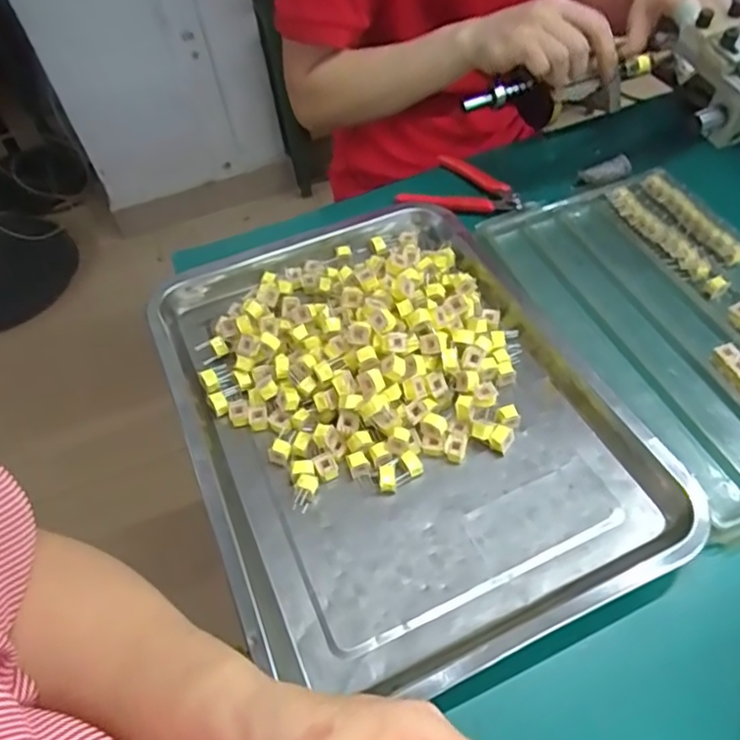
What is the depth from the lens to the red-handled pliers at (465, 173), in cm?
61.2
